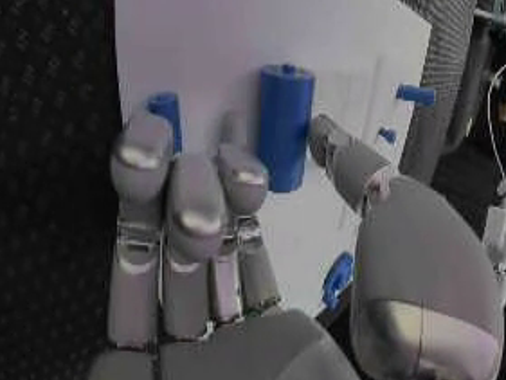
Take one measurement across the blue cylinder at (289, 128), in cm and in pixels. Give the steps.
Real size ≈ 2.8 cm
Endpoints: (260, 127), (307, 129)
Apparent size = √((307 − 260)² + (129 − 127)²) = 47 px
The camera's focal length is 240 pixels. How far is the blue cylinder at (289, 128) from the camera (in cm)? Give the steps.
Distance from the camera = focal length × real size / apparent size = 240 × 2.8 / 47 = 14.3 cm
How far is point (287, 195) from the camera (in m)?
0.204
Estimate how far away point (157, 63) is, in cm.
10.1
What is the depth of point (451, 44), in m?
0.404
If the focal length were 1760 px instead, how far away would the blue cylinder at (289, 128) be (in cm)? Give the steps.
Distance from the camera = focal length × real size / apparent size = 1760 × 2.8 / 47 = 104.9 cm
